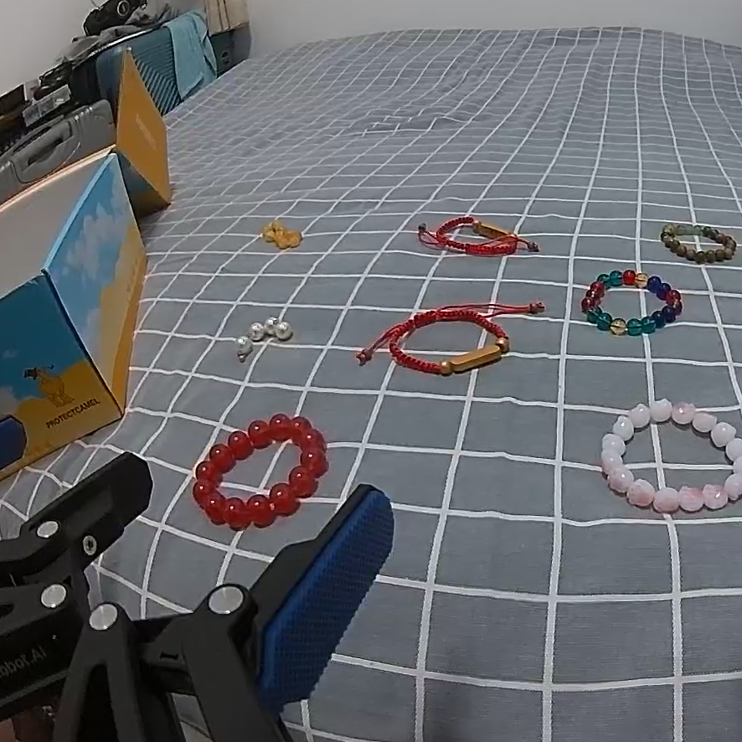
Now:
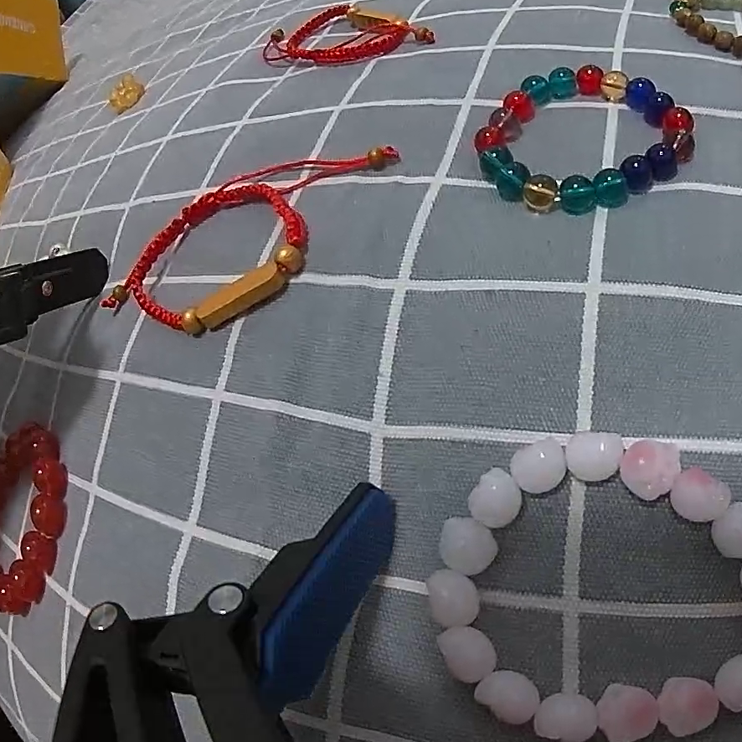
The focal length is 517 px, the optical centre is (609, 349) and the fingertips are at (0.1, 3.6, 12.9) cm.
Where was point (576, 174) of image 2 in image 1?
[633, 318]
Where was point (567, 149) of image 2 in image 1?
[624, 308]
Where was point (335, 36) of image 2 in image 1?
[466, 236]
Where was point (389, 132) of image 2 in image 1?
[533, 296]
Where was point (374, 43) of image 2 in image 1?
[501, 246]
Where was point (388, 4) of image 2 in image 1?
[495, 220]
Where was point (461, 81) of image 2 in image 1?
[562, 274]
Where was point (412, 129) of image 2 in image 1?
[545, 296]
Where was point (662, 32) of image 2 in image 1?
[658, 250]
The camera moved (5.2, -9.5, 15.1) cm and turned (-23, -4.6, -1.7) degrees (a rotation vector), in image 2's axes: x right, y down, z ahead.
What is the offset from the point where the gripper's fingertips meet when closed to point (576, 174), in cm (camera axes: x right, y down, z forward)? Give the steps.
Same point in image 1: (633, 318)
Lens distortion: small
Without the rotation = (633, 318) rotated by (23, 4.6, 1.7) degrees = (685, 92)
Disparity in x = 685 - 576 = 109 px
Pixels from centre = 685 - 609 = 76 px
Depth = (focal length * move right - pixels from centre * move ahead) / disparity = (517 * 5.2 - 76 * 15.1) / 109 = (2688.4 - 1147.6) / 109 = 1540.8 / 109 = 14.1 cm
Right of the camera ~ -0.9 cm
Down from the camera ~ -5.0 cm
Offset = (right, down, depth) - fingertips = (-0.9, -5.0, 14.1) - (0.1, 3.6, 12.9) = (-1.0, -8.6, 1.2) cm
Is that point where the fingertips would close? no
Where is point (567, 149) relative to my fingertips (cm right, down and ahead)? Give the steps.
Same point in image 1: (624, 308)
Lens distortion: small
Without the rotation = (624, 308) rotated by (23, 4.6, 1.7) degrees = (676, 80)
Disparity in x = 676 - 567 = 109 px
Pixels from centre = 676 - 609 = 67 px
Depth = (focal length * move right - pixels from centre * move ahead) / disparity = (517 * 5.2 - 67 * 15.1) / 109 = (2688.4 - 1011.7) / 109 = 1676.7 / 109 = 15.4 cm
Right of the camera ~ -1.3 cm
Down from the camera ~ -6.3 cm
Offset = (right, down, depth) - fingertips = (-1.3, -6.3, 15.4) - (0.1, 3.6, 12.9) = (-1.4, -9.9, 2.5) cm
Is that point where the fingertips would close? no
